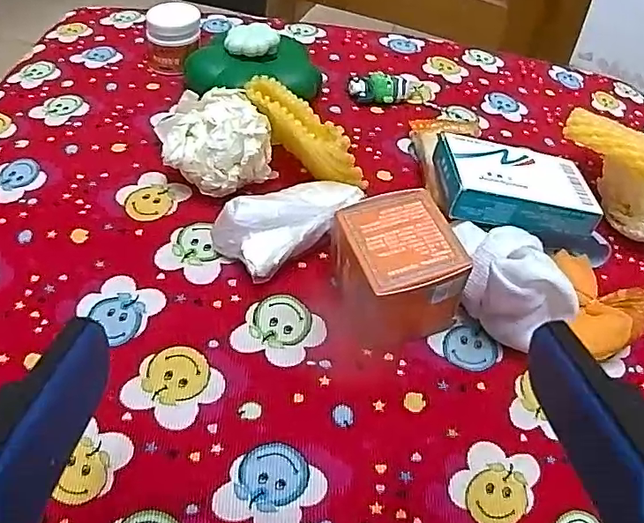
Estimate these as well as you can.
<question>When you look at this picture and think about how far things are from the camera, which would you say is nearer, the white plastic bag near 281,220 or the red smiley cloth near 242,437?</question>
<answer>Measured from the camera, the closer of the white plastic bag near 281,220 and the red smiley cloth near 242,437 is the red smiley cloth.</answer>
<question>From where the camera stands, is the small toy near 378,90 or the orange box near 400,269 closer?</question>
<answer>Checking the small toy near 378,90 against the orange box near 400,269, the one with less depth is the orange box.</answer>
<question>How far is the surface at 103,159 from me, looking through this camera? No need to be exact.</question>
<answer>The distance from the camera to the surface at 103,159 is 297 mm.</answer>
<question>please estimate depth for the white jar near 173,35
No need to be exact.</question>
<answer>From the lens, the white jar near 173,35 is about 345 mm away.</answer>
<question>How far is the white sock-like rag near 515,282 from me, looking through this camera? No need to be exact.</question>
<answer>The white sock-like rag near 515,282 has a depth from the camera of 209 mm.</answer>
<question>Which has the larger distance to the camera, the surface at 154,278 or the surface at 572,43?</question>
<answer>Out of the surface at 154,278 and the surface at 572,43, the one further from the camera is the surface at 572,43.</answer>
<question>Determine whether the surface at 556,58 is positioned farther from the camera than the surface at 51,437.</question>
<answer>yes</answer>
